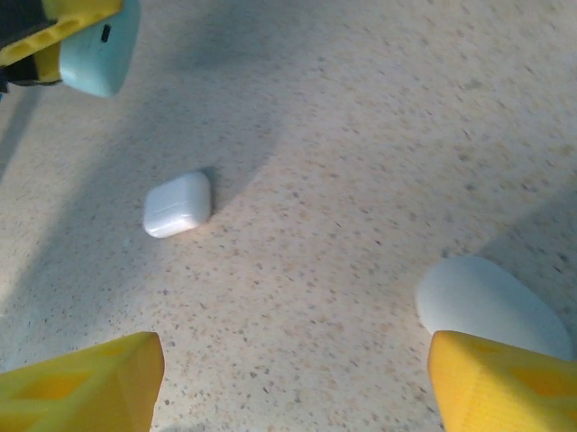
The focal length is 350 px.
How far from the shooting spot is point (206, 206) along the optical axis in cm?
25.5

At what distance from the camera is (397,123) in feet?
0.694

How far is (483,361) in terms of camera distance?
0.235 feet

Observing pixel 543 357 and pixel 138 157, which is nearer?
pixel 543 357

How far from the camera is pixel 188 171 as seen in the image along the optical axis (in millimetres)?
291

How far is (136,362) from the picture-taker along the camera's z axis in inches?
3.15

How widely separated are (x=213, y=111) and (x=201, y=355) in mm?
195

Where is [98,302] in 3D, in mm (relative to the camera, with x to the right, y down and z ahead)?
(-162, 71, 298)

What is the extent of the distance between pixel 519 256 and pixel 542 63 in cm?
10.4

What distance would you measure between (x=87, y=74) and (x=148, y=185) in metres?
0.149

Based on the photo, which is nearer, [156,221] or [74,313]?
[156,221]

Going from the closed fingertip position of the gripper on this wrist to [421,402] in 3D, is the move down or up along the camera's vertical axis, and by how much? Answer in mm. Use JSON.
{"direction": "down", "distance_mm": 50}

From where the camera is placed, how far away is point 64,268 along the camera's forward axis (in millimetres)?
338

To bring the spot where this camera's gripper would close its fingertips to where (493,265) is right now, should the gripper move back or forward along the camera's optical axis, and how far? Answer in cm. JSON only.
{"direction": "forward", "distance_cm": 5.1}

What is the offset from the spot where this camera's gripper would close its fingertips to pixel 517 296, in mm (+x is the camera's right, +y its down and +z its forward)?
(87, -5, 42)

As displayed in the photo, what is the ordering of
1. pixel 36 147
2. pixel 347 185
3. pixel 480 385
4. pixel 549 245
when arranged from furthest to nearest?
1. pixel 36 147
2. pixel 347 185
3. pixel 549 245
4. pixel 480 385

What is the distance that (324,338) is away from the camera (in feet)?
0.636

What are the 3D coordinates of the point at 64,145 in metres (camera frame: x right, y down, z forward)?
(-0.268, -0.089, 0.416)

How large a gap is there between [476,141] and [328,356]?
13.9 centimetres

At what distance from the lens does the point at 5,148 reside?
0.505 m

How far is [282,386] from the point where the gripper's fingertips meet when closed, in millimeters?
120

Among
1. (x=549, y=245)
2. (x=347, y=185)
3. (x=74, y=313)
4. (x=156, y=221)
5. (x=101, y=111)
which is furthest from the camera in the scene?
(x=101, y=111)

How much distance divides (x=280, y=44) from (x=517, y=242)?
0.736 feet

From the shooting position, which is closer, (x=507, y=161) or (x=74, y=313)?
(x=507, y=161)

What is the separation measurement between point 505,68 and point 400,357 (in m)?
0.163

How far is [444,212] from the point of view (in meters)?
0.183

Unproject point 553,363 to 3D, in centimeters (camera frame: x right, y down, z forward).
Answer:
(5.3, 2.9, 7.1)
